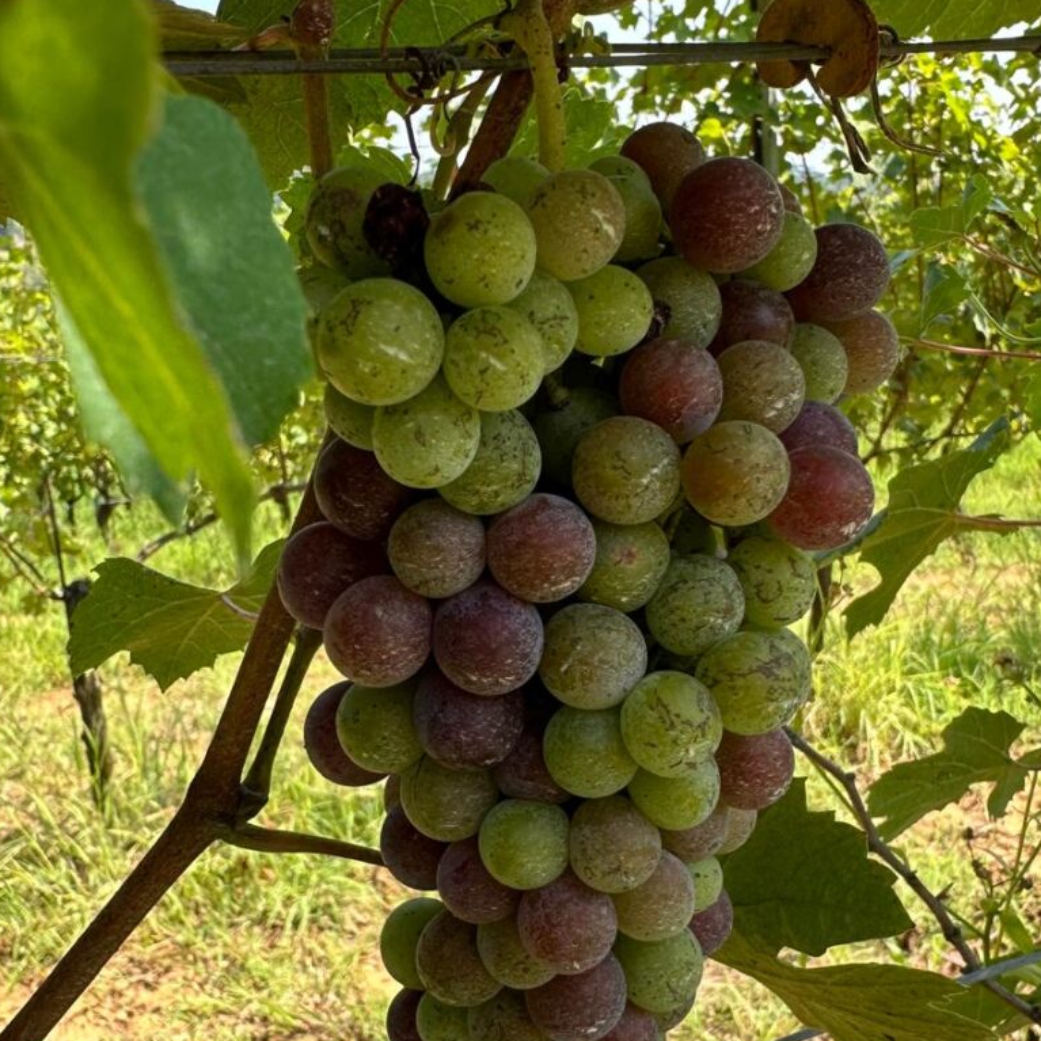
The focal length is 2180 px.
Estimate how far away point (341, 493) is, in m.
0.377
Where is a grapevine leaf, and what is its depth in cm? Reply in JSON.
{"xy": [893, 1032], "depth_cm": 45.5}
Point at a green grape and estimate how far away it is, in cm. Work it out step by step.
Location: (379, 342)
Endpoints: (319, 357), (440, 325)
Apparent size = √((440 - 319)² + (357 - 325)²) = 125 px
Real size ≈ 2.0 cm
Distance = focal length × real size / apparent size = 2180 × 2.0 / 125 = 34.9 cm
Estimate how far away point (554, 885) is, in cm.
39.2
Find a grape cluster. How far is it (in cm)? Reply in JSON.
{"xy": [569, 601], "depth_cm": 38.8}
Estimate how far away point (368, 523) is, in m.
0.379
